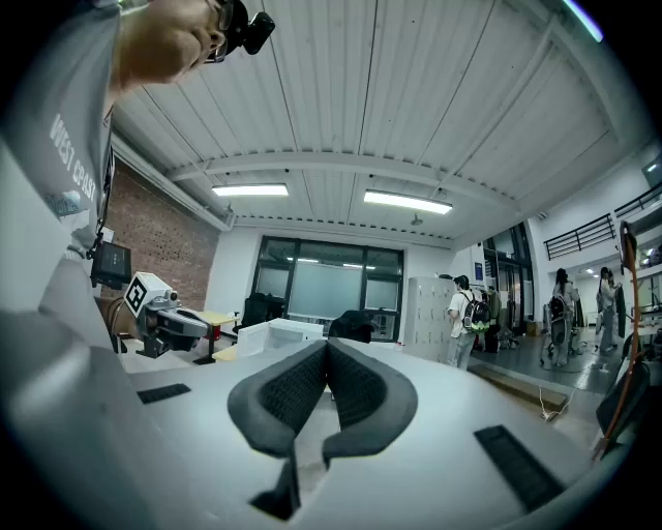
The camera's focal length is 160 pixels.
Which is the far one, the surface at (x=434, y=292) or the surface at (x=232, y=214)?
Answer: the surface at (x=232, y=214)
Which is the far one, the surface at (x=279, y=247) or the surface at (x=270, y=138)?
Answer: the surface at (x=279, y=247)
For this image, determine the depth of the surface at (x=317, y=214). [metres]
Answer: roughly 3.27 m
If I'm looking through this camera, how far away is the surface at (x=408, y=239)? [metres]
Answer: roughly 3.39 m
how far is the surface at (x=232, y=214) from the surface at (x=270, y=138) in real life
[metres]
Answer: roughly 2.73 m
